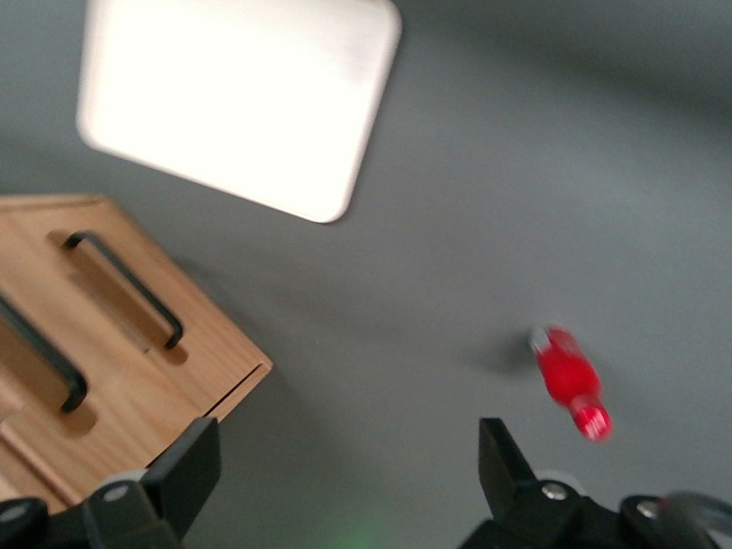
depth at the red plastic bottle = 429 mm
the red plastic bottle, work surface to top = 186 mm
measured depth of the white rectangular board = 547 mm
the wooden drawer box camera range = 435 mm
